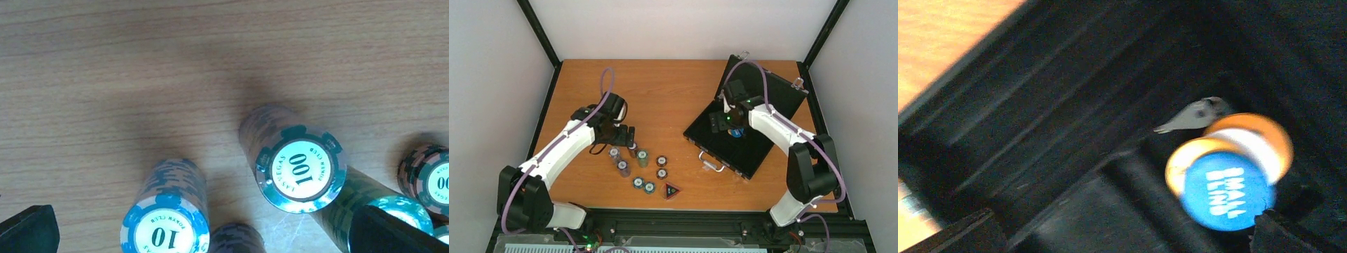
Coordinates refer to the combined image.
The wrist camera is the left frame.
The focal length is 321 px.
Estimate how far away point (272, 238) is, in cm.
21.3
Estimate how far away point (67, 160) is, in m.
0.206
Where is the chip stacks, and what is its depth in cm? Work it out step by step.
Location: (165, 236)
Opposite edges: (123, 219), (207, 219)
Size in the image = 207 − 123 = 84 px
Actual size ≈ 3.7 cm
Distance from the camera = focal length × actual size ÷ size in the image = 321 × 3.7 ÷ 84 = 14.1 cm
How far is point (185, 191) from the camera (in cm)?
14.8
